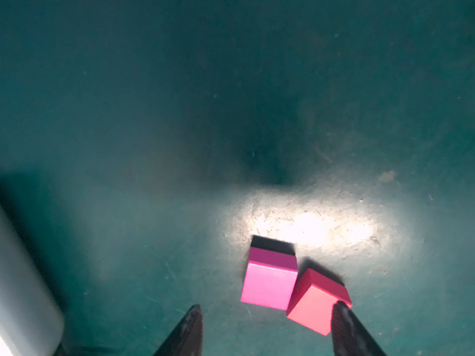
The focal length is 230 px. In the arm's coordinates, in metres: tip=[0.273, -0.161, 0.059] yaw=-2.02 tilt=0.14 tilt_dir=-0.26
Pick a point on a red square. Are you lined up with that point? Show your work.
Red square: pixel (315, 302)
Where the gripper would land: (266, 239)
Gap right in the picture: about 0.030 m
Gap up in the picture: about -0.034 m
Picture right, in the arm's axes = (cos(yaw), sin(yaw)) = (cos(-2.02), sin(-2.02)) = (-0.434, -0.901)
Picture up, in the arm's axes = (-sin(yaw), cos(yaw)) = (0.901, -0.434)
Move = gap right * picture right + gap up * picture up = 0.030 * (-0.434, -0.901) + (-0.034) * (0.901, -0.434) = (-0.044, -0.012) m
New position = tip + move = (0.273, -0.161) + (-0.044, -0.012) = (0.229, -0.173) m
Length of the move = sqrt((-0.044)^2 + (-0.012)^2) = 0.046 m
Lined up (within 0.02 m)? 0.046 >= 0.02, so no
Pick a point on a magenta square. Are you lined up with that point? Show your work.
Magenta square: pixel (269, 282)
Where the gripper would land: (266, 239)
Gap right in the picture: about 0.002 m
Gap up in the picture: about -0.019 m
Picture right, in the arm's axes = (cos(yaw), sin(yaw)) = (cos(-2.02), sin(-2.02)) = (-0.434, -0.901)
Picture up, in the arm's axes = (-sin(yaw), cos(yaw)) = (0.901, -0.434)
Move = gap right * picture right + gap up * picture up = 0.002 * (-0.434, -0.901) + (-0.019) * (0.901, -0.434) = (-0.018, 0.006) m
New position = tip + move = (0.273, -0.161) + (-0.018, 0.006) = (0.255, -0.155) m
Length of the move = sqrt((-0.018)^2 + 0.006^2) = 0.019 m
Lined up (within 0.02 m)? 0.019 < 0.02, so yes
